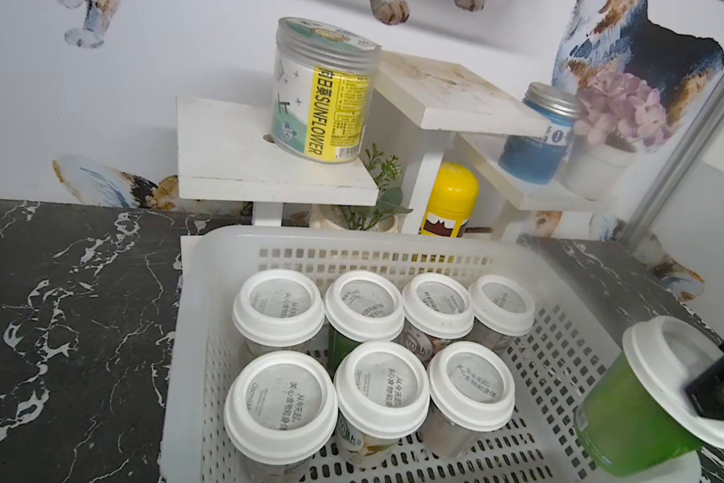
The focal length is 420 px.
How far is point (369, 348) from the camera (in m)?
0.31
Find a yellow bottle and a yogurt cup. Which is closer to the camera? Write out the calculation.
Yellow bottle: at (456, 185), depth ≈ 48.0 cm
Yogurt cup: at (278, 408), depth ≈ 26.4 cm
Comparison: 26.4 < 48.0
Closer to the camera: yogurt cup
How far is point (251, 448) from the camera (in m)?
0.24
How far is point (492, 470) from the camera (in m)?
0.36
